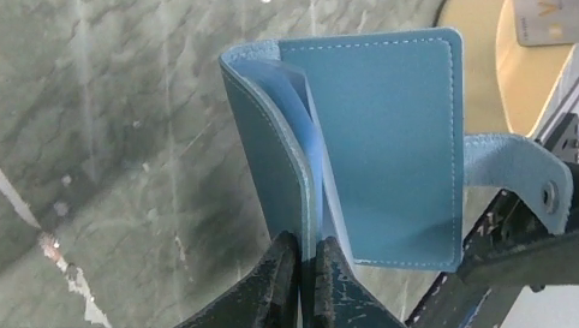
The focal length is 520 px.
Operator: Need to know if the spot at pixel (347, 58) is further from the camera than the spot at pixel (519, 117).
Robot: No.
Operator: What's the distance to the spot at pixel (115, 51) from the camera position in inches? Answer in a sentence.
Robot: The spot at pixel (115, 51) lies at roughly 6.7 inches from the camera.
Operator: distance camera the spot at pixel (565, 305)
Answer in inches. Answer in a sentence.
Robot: Looking through the camera, the spot at pixel (565, 305) is about 24.7 inches away.
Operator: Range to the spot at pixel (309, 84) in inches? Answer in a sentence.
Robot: The spot at pixel (309, 84) appears at a camera distance of 6.9 inches.
